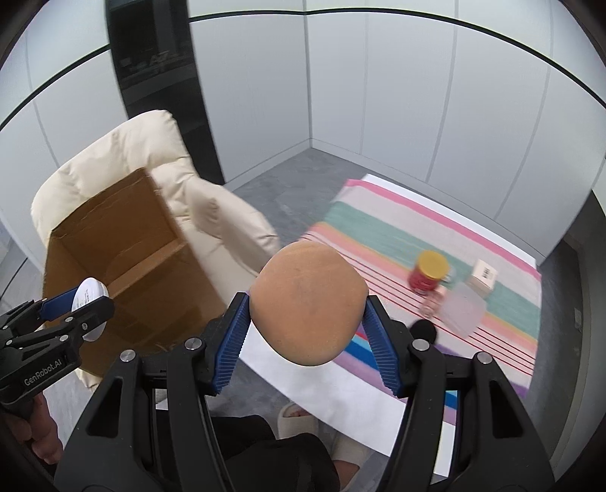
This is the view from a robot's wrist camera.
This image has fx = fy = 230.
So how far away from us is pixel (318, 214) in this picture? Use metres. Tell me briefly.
Looking through the camera, pixel (318, 214) is about 1.176 m away.
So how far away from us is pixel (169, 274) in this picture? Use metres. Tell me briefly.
Looking through the camera, pixel (169, 274) is about 0.235 m away.
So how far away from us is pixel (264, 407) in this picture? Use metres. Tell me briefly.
Looking through the camera, pixel (264, 407) is about 0.597 m away.
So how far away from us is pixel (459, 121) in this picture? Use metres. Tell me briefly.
Looking through the camera, pixel (459, 121) is about 0.836 m away.
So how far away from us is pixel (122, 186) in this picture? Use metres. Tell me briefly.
Looking through the camera, pixel (122, 186) is about 0.364 m away.
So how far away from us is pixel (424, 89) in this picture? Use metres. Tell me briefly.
Looking through the camera, pixel (424, 89) is about 0.864 m away.
